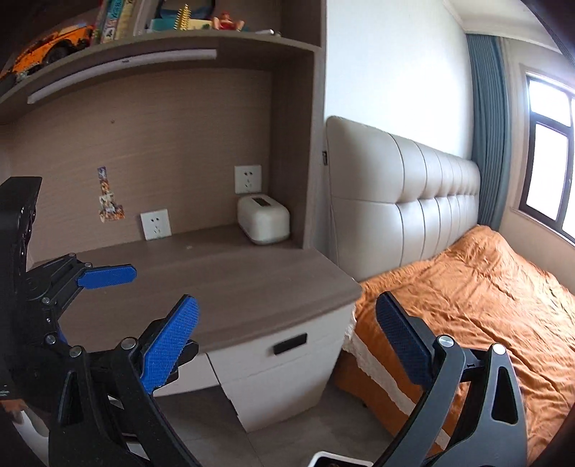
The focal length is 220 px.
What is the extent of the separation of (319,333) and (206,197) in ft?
1.58

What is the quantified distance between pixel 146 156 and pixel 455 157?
1.60 meters

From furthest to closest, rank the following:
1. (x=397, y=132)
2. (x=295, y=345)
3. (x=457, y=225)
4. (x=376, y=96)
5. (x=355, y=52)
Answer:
(x=457, y=225), (x=397, y=132), (x=376, y=96), (x=355, y=52), (x=295, y=345)

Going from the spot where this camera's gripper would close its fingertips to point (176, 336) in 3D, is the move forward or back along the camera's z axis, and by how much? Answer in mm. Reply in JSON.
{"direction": "back", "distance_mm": 46}

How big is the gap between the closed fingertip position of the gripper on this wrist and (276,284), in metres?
0.31

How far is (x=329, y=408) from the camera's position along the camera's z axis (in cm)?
78.4

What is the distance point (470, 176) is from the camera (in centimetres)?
115.9

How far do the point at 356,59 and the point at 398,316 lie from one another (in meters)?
0.91

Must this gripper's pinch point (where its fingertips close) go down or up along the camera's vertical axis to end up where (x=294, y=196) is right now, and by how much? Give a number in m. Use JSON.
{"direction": "up", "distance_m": 0.138}

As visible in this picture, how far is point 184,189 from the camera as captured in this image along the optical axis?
57.6cm

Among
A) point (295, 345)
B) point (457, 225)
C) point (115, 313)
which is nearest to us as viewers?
point (115, 313)

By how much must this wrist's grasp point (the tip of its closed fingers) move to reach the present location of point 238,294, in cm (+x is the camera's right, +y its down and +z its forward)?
(-9.2, 7.2, 27.3)

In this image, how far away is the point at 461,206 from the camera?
1117mm

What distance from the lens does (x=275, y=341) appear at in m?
0.38

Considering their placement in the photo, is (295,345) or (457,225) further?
(457,225)

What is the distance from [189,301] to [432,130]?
1.42 meters

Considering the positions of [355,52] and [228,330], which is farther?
[355,52]

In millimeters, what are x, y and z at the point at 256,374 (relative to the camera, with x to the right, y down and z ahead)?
(-64, 298, 408)

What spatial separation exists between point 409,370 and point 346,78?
85.6 centimetres

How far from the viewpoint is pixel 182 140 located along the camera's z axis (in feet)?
1.70

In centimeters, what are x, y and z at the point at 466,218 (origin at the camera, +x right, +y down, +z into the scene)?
(128.7, -12.8, 119.4)

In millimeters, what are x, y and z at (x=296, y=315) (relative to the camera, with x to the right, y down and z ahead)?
(17, 135, 361)

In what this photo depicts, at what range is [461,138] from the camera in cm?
122.6

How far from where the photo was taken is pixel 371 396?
64.0 cm

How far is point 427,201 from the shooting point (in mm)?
885

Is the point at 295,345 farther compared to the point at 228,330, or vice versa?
the point at 295,345

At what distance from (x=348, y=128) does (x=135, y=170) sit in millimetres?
657
